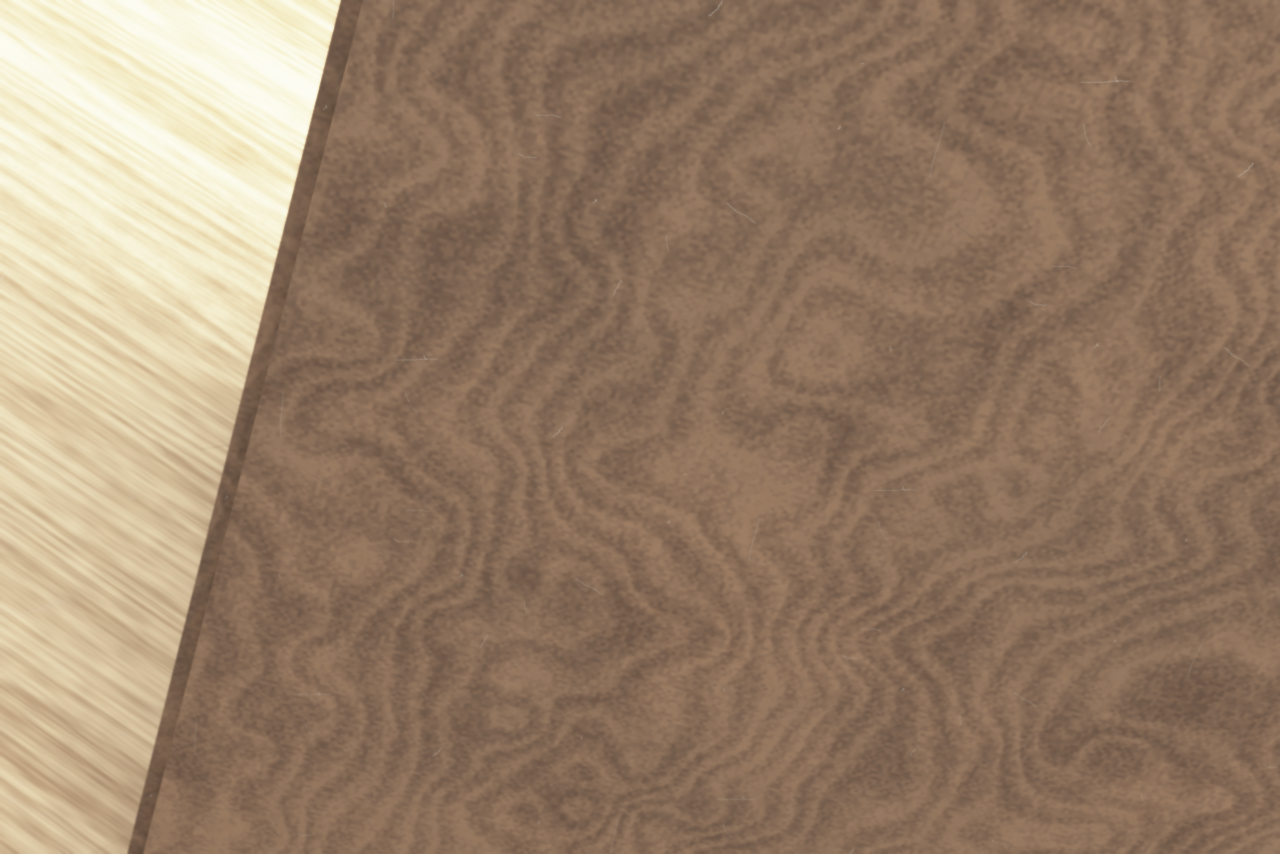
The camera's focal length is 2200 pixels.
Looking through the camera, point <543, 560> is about 16.5 inches away.
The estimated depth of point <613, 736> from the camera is 17.7 inches.
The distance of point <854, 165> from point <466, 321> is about 2.9 inches.
